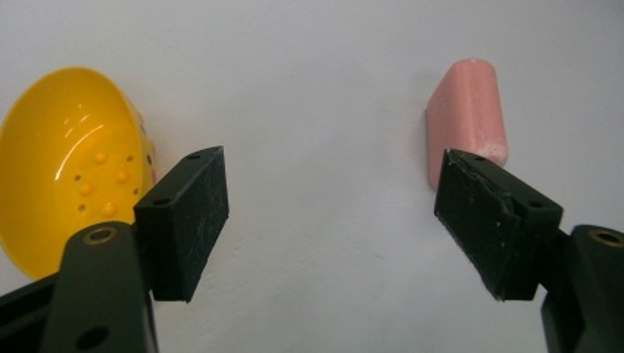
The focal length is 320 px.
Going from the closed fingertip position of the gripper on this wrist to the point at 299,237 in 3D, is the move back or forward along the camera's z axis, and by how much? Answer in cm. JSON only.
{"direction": "forward", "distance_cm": 10.0}

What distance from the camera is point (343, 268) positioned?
20.1cm

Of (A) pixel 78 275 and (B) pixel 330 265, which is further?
(B) pixel 330 265

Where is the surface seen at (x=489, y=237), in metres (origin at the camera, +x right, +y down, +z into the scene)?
(0.045, 0.016, 0.081)

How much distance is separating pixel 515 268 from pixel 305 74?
0.22 meters

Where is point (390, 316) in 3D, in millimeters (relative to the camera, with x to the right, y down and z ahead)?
(47, 84, 191)

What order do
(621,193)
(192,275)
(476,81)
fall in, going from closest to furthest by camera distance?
(192,275)
(476,81)
(621,193)

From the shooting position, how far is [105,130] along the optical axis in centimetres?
20.4

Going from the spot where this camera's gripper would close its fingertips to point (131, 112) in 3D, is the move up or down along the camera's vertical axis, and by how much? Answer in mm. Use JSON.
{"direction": "up", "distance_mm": 31}

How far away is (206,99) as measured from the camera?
24.7 centimetres

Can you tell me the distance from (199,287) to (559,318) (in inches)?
7.10

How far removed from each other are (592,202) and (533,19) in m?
0.18

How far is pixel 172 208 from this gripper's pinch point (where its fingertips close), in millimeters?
52

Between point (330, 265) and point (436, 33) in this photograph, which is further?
point (436, 33)

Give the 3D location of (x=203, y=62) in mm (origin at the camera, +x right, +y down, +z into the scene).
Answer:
(-89, -94, 261)

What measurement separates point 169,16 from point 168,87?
3.03 inches

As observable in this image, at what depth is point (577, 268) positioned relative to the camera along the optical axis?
62 millimetres

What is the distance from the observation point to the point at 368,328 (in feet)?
0.62

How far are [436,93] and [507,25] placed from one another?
0.13 m

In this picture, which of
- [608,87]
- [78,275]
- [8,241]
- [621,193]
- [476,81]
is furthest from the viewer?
[608,87]

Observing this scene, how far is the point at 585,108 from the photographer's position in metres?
0.25

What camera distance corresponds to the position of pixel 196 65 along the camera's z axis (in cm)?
25.9

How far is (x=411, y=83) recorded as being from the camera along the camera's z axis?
10.17 inches

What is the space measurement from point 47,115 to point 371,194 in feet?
0.67

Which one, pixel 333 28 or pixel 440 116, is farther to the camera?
pixel 333 28

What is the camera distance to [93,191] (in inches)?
7.54

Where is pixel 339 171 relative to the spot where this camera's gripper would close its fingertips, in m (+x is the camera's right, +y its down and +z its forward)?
(0.014, 0.001, 0.118)
